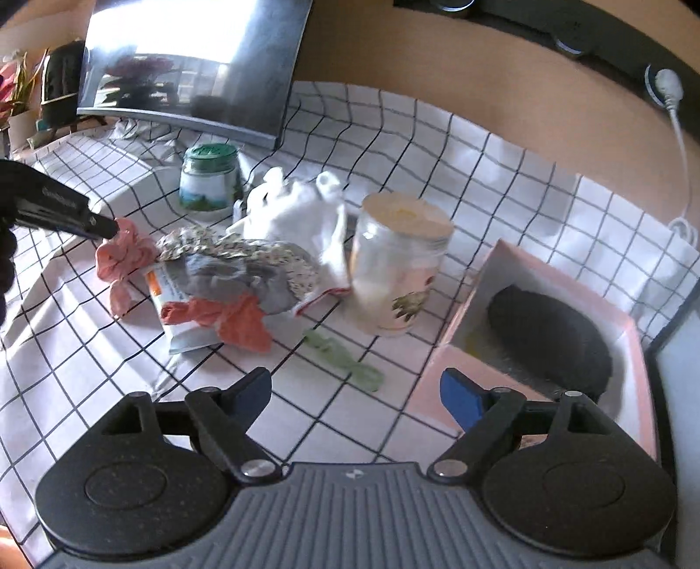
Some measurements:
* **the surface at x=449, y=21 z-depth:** 29 centimeters
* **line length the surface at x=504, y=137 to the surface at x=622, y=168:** 16 centimeters
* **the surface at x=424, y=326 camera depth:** 31 centimeters
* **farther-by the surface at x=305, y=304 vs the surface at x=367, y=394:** 5 centimeters
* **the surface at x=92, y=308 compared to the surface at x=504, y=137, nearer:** the surface at x=92, y=308
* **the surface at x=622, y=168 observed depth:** 28 centimeters
